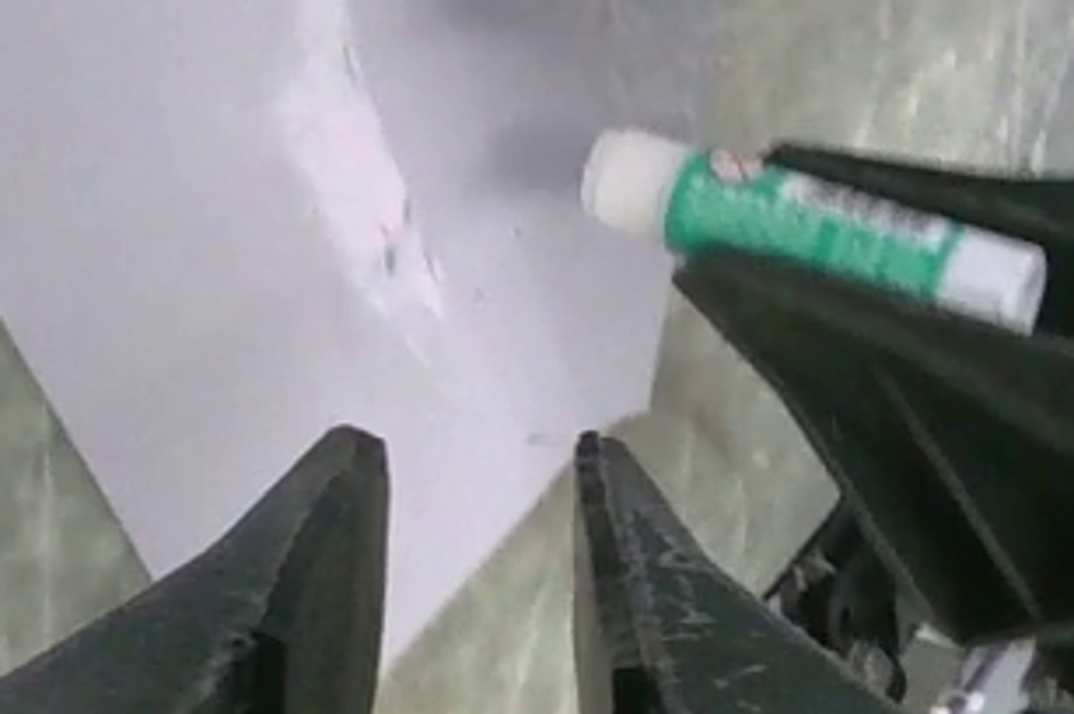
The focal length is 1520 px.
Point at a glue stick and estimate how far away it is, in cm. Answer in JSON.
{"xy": [683, 197], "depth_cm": 25.3}
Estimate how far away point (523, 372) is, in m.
0.347
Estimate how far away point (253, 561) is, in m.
0.106
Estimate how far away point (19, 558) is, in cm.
24.9
